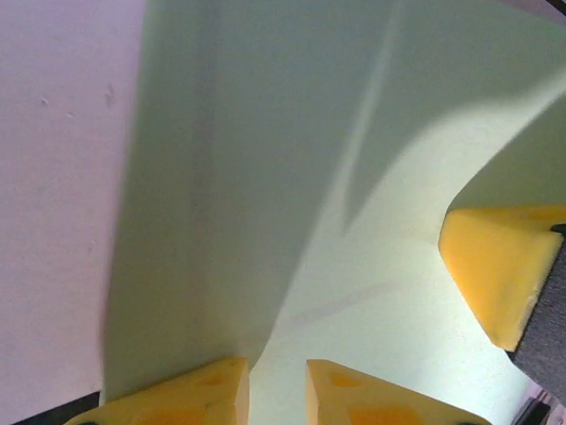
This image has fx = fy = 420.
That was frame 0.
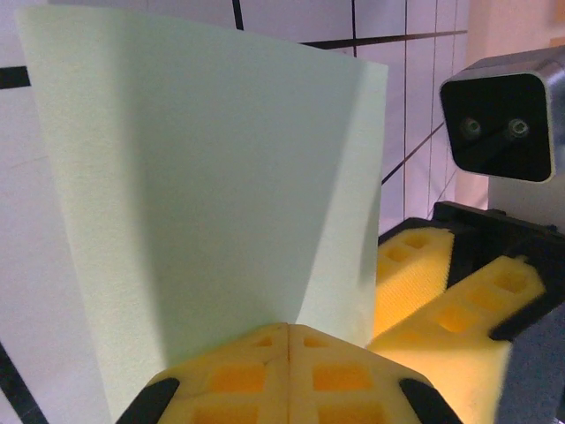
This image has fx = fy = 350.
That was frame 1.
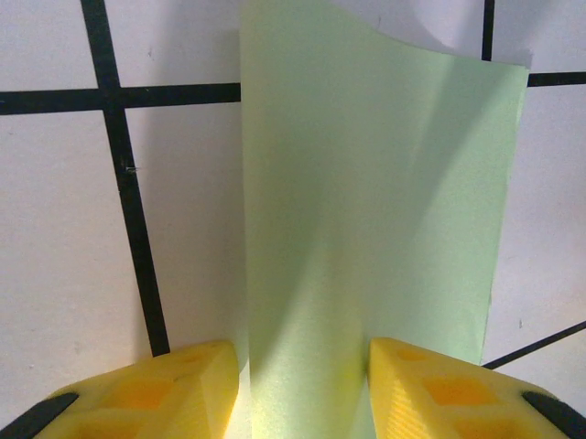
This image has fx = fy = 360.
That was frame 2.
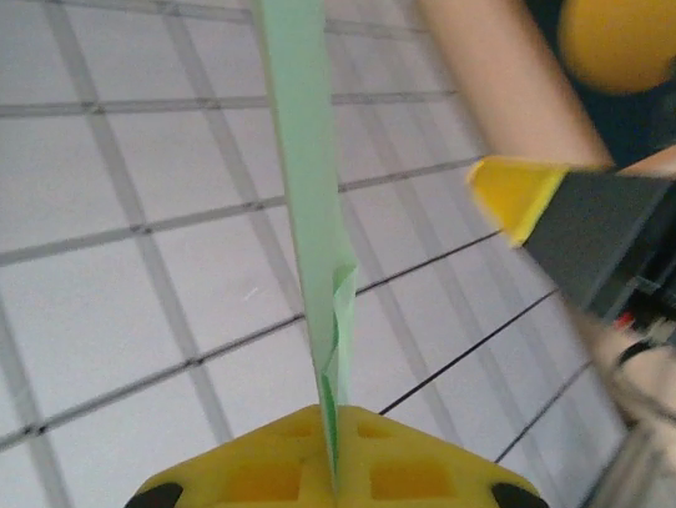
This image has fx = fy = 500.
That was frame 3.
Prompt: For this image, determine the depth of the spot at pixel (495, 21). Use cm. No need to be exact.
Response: About 70 cm

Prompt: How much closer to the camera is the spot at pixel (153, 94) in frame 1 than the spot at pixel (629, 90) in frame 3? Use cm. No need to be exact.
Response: 54 cm

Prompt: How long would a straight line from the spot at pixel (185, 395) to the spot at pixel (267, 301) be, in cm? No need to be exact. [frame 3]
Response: About 10 cm

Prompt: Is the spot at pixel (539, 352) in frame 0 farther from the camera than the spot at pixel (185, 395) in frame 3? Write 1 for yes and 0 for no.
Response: 0

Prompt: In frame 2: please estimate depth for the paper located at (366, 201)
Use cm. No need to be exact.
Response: About 9 cm

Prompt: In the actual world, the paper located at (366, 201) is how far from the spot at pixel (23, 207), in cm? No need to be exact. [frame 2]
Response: About 7 cm

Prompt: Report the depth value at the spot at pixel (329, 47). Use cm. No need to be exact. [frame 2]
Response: About 8 cm

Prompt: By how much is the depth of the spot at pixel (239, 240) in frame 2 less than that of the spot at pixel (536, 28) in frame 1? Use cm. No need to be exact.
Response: 41 cm

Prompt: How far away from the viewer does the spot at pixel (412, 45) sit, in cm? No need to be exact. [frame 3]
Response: About 68 cm

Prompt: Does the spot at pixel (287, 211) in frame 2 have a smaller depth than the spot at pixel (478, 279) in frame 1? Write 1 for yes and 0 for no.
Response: 1

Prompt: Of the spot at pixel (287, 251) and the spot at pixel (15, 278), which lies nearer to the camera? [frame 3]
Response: The spot at pixel (15, 278)

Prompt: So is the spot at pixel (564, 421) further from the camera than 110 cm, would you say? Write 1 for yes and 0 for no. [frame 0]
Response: 0

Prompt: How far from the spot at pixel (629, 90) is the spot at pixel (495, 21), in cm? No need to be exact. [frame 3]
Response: About 21 cm

